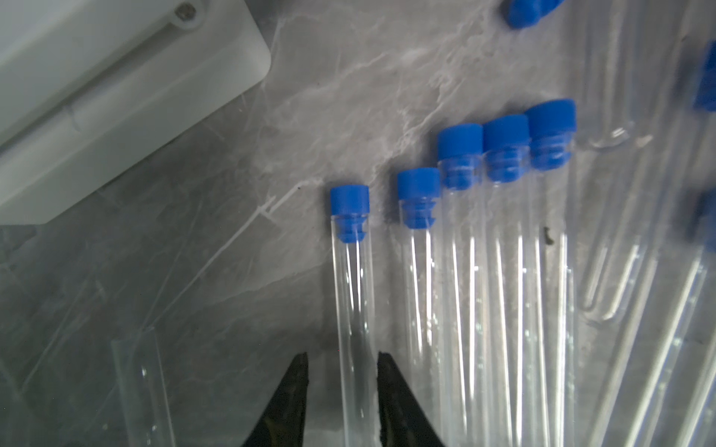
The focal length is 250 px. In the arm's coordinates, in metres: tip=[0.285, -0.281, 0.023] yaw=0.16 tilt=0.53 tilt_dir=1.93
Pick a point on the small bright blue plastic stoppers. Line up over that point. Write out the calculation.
Small bright blue plastic stoppers: pixel (461, 141)
Going straight down, the gripper lands at: (350, 353)
Gap right in the image ≈ 0.042 m
Gap up in the image ≈ 0.078 m
Image right, in the arm's axes = (cos(yaw), sin(yaw)) = (cos(0.16), sin(0.16)) = (0.987, 0.159)
Image up, in the arm's axes = (-sin(yaw), cos(yaw)) = (-0.159, 0.987)
Move = gap right × image right + gap up × image up = 0.042 × (0.987, 0.159) + 0.078 × (-0.159, 0.987) = (0.029, 0.084) m
New position = tip + move = (0.285, -0.281) + (0.029, 0.084) = (0.314, -0.197) m
Length of the move = √(0.029² + 0.084²) = 0.089 m
Already lined up (within 0.02 m)? 0.089 ≥ 0.02, so no
